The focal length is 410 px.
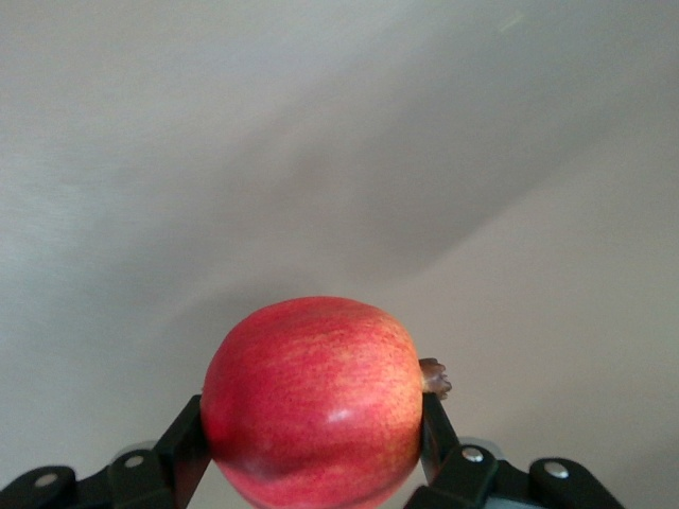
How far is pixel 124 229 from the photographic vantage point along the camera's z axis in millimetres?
220

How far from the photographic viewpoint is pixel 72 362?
24.4cm

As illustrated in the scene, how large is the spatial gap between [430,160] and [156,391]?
22.3cm

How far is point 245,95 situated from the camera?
8.06 inches

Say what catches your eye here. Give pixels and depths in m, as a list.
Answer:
- shiny red pomegranate (315,398): 0.115 m

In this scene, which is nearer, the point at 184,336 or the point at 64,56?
the point at 64,56

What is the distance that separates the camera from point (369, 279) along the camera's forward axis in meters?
0.258

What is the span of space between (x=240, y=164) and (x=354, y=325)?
12.7cm

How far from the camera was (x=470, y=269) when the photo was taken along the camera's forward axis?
26.9cm

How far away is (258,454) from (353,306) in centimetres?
5.3

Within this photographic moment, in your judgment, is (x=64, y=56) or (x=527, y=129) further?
(x=527, y=129)

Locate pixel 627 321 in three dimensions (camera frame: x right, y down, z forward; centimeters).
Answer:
(21.9, 5.0, 31.2)

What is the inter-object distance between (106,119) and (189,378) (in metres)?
0.160

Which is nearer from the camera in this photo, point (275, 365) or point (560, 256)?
point (275, 365)

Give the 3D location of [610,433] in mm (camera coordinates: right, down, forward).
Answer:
(241, 159, 364)

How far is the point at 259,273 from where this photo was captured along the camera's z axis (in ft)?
0.798

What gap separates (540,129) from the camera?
0.782ft

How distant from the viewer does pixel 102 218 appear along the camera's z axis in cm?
21.5
